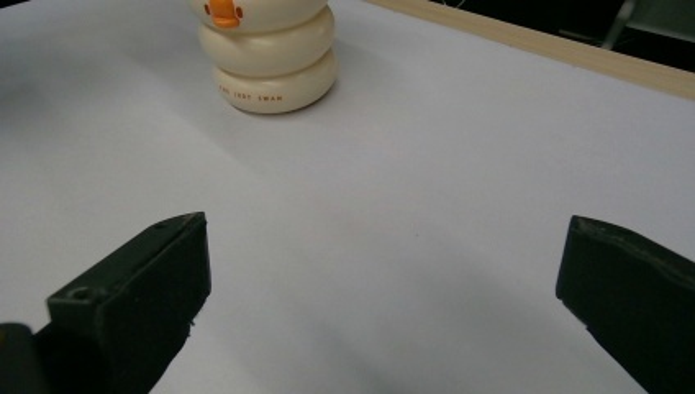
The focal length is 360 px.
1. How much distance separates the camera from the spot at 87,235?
21.6 cm, roughly.
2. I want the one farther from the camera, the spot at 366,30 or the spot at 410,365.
The spot at 366,30 is deeper.
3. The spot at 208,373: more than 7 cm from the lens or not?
yes
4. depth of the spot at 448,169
That's 24.2 cm.
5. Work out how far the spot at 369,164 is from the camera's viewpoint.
The spot at 369,164 sits about 24.7 cm away.
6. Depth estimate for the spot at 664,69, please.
The camera is 34.4 cm from the spot at 664,69.
